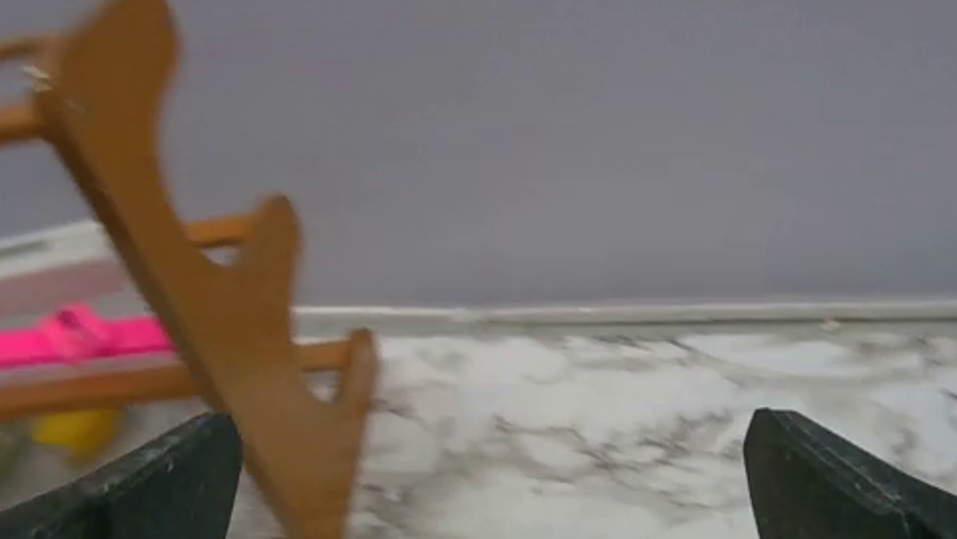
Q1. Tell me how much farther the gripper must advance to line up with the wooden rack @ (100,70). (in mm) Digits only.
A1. 200

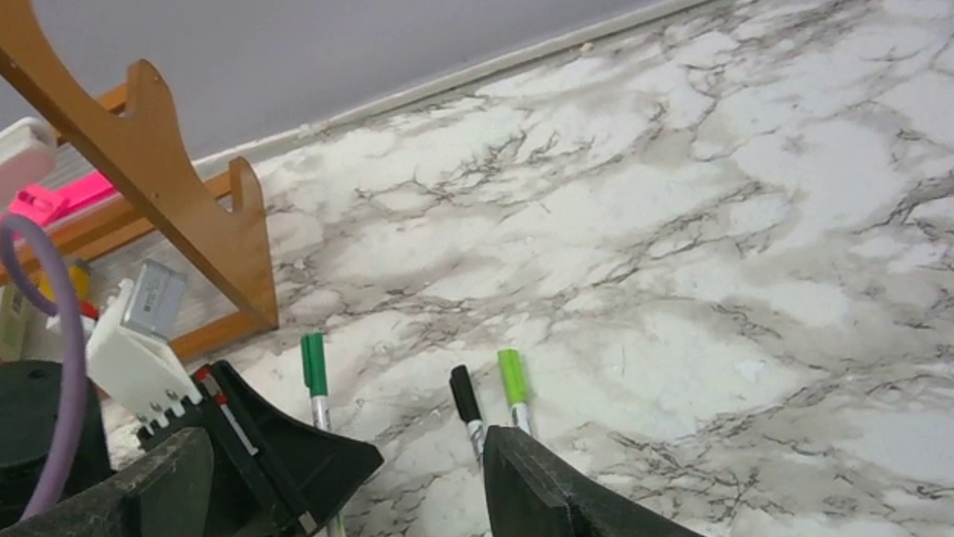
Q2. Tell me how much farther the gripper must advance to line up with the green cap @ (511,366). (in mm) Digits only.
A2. 186

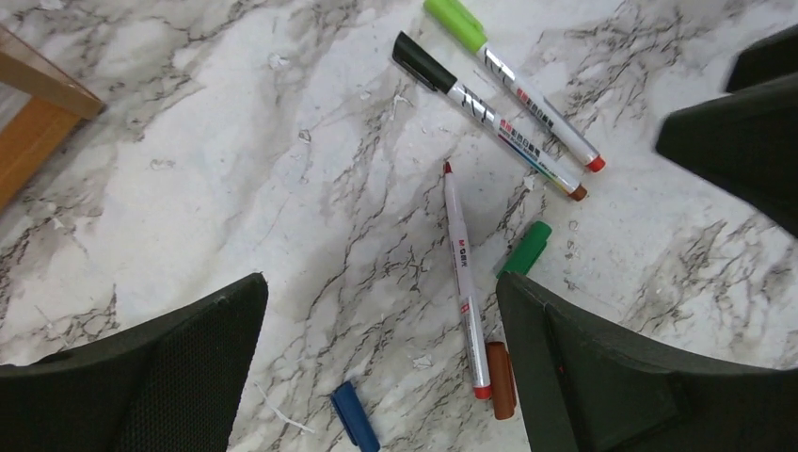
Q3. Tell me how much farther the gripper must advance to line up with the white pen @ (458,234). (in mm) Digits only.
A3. 65

